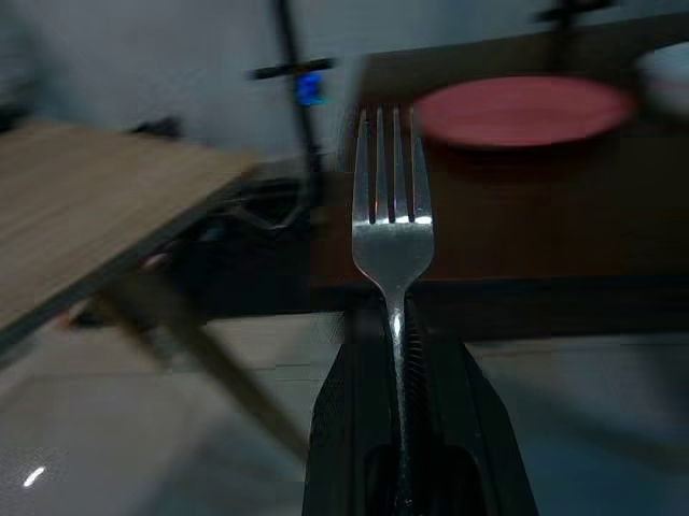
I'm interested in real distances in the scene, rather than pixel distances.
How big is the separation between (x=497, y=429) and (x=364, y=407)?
21 mm

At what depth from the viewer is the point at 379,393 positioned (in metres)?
0.07

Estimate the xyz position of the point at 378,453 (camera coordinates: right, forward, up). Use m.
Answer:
(0.005, 0.065, -0.030)

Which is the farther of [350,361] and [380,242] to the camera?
[380,242]

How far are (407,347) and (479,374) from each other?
18mm

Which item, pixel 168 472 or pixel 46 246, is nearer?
pixel 46 246

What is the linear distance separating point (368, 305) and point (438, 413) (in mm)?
33

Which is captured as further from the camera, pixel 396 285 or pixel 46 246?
pixel 46 246

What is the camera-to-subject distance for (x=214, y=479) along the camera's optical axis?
908 mm

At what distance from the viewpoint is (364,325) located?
0.297 ft

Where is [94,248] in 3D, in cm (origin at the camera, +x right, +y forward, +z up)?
(-21.7, 37.7, 0.4)

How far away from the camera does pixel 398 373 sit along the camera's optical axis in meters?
0.09

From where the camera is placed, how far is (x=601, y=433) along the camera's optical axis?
0.85 metres

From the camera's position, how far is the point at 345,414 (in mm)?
70

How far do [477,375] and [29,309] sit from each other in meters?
0.34

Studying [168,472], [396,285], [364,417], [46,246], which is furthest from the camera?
[168,472]

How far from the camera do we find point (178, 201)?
1.388 feet

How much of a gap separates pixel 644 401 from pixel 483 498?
104.8 cm

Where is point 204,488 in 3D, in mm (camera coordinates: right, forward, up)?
(-290, 895, -485)

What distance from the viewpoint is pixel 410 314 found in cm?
9.7

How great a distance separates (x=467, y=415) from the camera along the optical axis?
6.9 centimetres

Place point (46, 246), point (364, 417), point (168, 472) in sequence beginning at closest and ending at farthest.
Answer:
point (364, 417) → point (46, 246) → point (168, 472)

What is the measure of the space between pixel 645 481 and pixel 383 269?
0.94 metres
